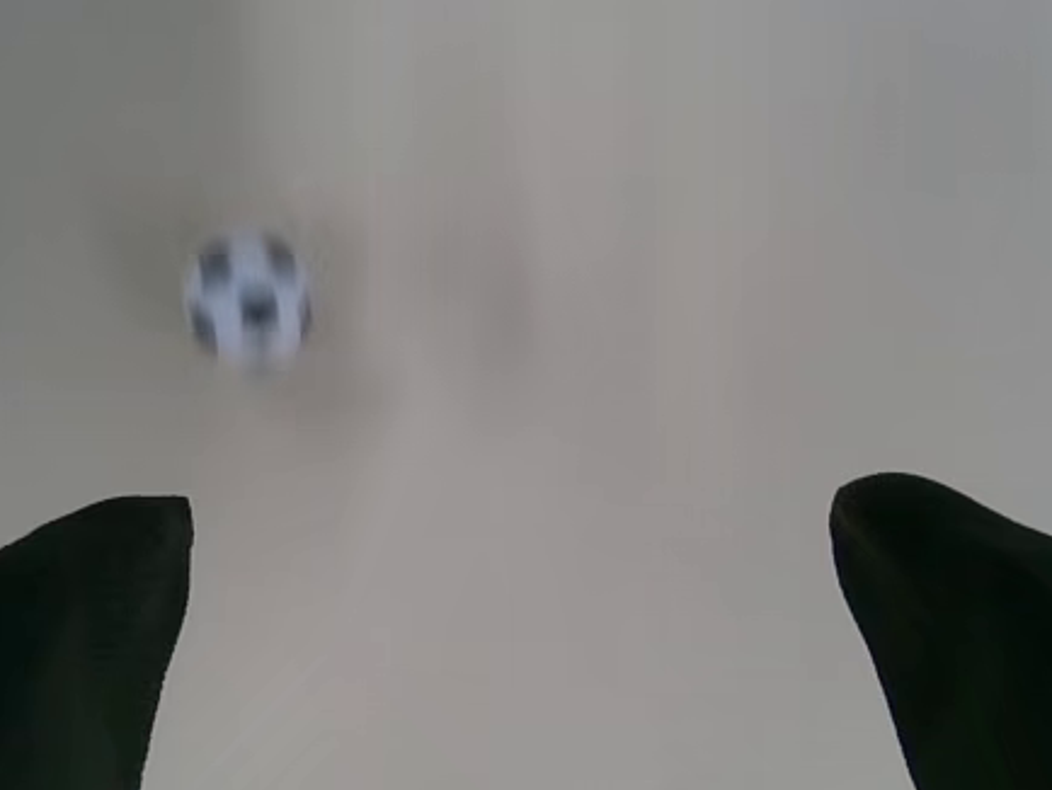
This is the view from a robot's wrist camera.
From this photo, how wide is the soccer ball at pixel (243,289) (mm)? roughly 22 millimeters
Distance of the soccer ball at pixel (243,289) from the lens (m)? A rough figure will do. The soccer ball at pixel (243,289) sits about 0.17 meters away.
